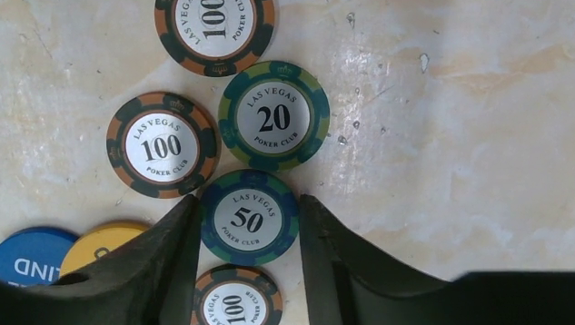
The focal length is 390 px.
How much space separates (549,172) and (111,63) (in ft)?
0.55

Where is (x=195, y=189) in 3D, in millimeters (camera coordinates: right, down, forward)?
(-35, 10, 148)

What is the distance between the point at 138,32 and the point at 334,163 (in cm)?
8.4

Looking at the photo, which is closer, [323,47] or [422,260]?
[323,47]

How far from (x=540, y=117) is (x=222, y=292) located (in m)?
0.14

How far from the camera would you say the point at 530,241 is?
16.5cm

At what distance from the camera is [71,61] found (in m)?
0.13

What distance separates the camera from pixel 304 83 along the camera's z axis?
0.14 meters

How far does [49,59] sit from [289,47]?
0.08 meters

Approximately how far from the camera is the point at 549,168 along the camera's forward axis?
156mm

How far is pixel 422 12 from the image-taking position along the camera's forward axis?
134 mm

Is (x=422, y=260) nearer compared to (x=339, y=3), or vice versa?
(x=339, y=3)

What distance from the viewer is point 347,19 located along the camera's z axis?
0.437ft

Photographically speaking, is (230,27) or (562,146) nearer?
(230,27)

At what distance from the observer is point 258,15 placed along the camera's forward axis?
130 millimetres

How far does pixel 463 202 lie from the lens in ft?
0.52

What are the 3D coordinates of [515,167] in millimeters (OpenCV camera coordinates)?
(87, 2, 155)

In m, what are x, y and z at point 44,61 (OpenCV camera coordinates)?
(-0.085, -0.035, 0.130)

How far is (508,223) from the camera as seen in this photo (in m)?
0.16

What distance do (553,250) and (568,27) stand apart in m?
0.09

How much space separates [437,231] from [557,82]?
69 mm
